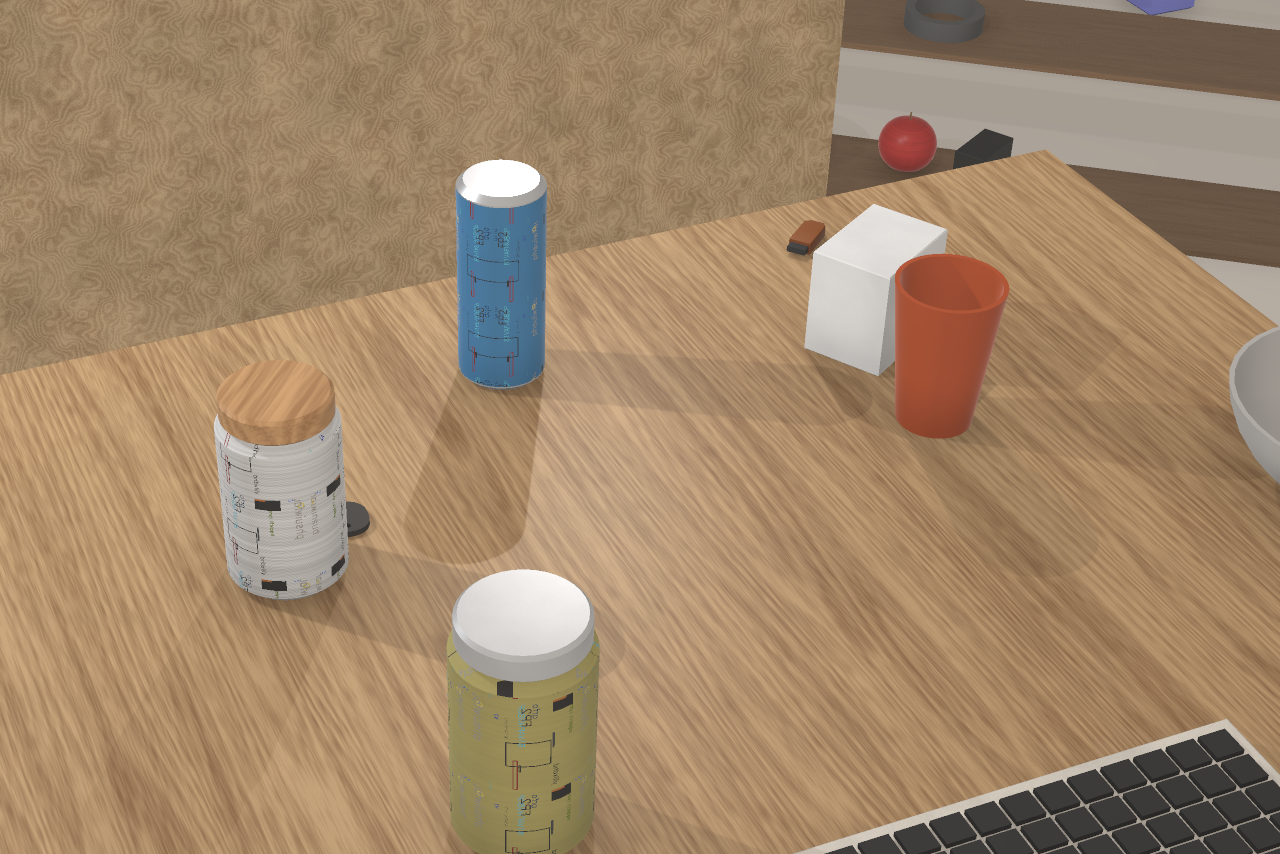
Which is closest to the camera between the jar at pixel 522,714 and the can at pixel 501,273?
jar

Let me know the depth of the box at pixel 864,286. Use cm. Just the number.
130

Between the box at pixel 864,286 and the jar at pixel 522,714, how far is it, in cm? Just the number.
47

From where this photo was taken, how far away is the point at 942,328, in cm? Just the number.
122

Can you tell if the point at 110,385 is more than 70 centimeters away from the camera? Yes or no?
Yes

